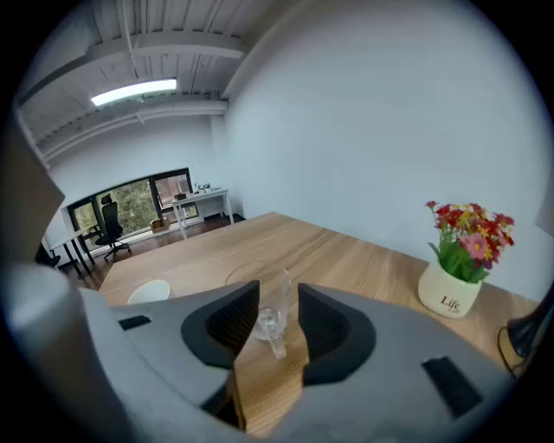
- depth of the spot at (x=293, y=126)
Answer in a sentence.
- Relative to the camera, the spot at (x=293, y=126) sits at a depth of 105.9 cm.
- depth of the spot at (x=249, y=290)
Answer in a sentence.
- Relative to the camera, the spot at (x=249, y=290) sits at a depth of 9.0 cm.
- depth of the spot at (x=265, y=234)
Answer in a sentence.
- Relative to the camera, the spot at (x=265, y=234) sits at a depth of 48.8 cm.
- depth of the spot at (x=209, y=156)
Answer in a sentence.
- Relative to the camera, the spot at (x=209, y=156) sits at a depth of 279.7 cm.
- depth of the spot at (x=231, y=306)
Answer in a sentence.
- Relative to the camera, the spot at (x=231, y=306) sits at a depth of 6.7 cm.
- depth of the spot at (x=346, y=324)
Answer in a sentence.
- Relative to the camera, the spot at (x=346, y=324) sits at a depth of 5.0 cm.
